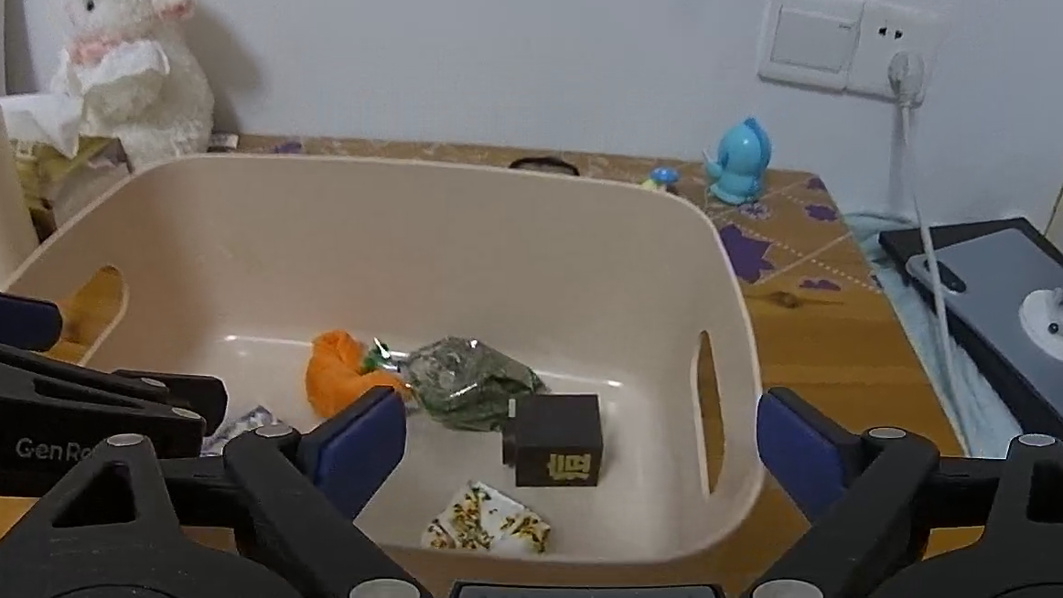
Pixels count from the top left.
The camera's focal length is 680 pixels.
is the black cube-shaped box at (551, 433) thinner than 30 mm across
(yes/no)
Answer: no
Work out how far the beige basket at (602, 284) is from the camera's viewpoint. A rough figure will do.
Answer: 339 mm
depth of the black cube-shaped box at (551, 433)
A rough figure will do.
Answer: 297 mm
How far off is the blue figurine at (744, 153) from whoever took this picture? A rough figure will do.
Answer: 545 mm
